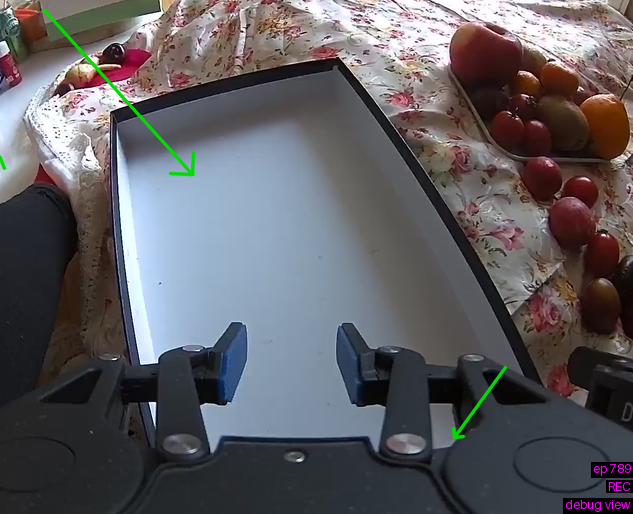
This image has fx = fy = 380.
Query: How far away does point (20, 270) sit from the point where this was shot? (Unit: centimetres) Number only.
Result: 18.1
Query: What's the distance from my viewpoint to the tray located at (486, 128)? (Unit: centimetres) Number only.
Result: 30.7
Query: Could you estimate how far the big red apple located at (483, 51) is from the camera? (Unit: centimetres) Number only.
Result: 29.3
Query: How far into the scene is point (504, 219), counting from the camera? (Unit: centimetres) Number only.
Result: 26.7
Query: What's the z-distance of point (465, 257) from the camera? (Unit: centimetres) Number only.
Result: 23.2
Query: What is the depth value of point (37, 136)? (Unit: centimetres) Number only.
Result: 32.4
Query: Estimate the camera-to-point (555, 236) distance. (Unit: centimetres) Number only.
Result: 25.4
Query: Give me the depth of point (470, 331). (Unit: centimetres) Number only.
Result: 24.0
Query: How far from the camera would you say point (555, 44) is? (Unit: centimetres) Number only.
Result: 42.7
